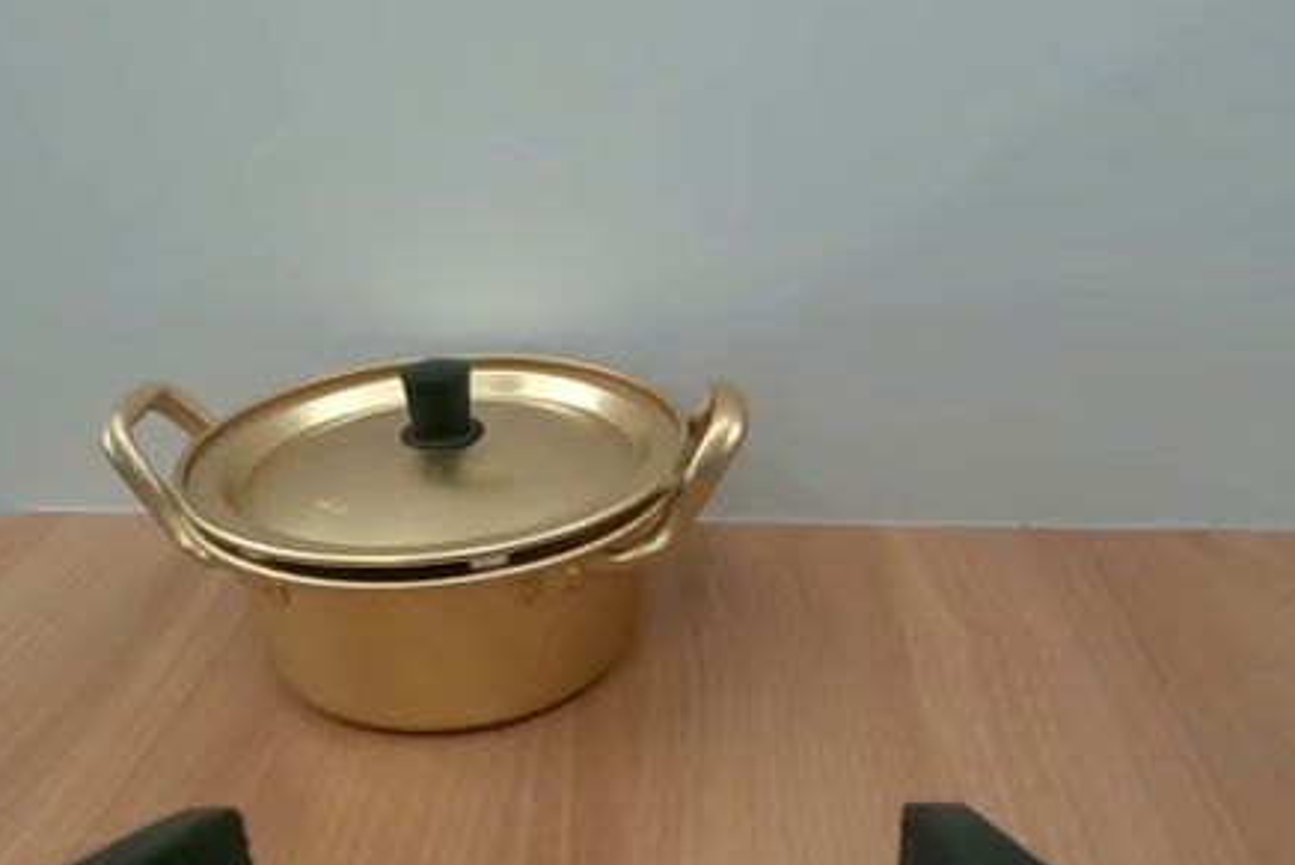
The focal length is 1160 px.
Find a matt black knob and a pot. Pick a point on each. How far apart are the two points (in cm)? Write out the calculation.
Matt black knob: at (438, 399), depth ≈ 36.7 cm
Pot: at (444, 652), depth ≈ 34.1 cm
Offset across the image ≈ 7.8 cm
Depth offset = 36.7 − 34.1 = 2.6 cm
Straight-line distance = √(offset across the image² + depth offset²) = √(7.8² + 2.6²) = 8.2 cm
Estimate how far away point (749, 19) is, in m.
0.405
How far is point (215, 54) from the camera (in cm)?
41.7
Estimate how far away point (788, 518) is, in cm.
50.3
